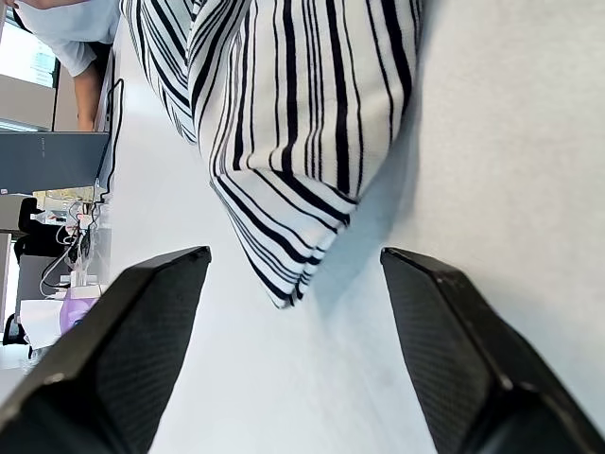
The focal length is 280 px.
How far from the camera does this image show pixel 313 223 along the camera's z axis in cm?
11.3

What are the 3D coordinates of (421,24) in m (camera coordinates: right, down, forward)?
(0.041, -0.077, 0.101)

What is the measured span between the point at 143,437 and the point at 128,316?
29 mm

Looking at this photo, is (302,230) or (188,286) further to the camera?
(302,230)

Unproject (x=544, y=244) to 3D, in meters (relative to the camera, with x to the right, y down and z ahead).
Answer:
(0.064, 0.000, 0.076)

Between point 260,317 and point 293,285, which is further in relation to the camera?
point 260,317

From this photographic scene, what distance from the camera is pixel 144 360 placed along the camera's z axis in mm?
64

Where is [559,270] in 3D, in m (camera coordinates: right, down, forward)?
(0.066, 0.007, 0.073)

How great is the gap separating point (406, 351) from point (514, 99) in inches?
3.10

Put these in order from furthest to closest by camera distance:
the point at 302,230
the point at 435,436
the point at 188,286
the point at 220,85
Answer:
1. the point at 220,85
2. the point at 302,230
3. the point at 188,286
4. the point at 435,436

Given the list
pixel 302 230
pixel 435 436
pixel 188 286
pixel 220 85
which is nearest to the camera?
pixel 435 436

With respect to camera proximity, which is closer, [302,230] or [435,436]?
[435,436]

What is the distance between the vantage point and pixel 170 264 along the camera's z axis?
0.076 m

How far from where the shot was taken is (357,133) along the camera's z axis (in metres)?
0.103

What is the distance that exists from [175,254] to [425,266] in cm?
7.2

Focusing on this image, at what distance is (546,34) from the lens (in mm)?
77

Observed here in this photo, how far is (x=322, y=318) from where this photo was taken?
130mm

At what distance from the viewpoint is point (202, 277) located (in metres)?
0.098

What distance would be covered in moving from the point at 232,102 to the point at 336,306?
0.116 meters

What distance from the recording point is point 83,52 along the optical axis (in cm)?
108.6

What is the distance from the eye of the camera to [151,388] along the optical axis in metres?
0.067

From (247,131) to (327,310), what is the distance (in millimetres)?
90

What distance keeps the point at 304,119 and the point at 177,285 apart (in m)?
0.078
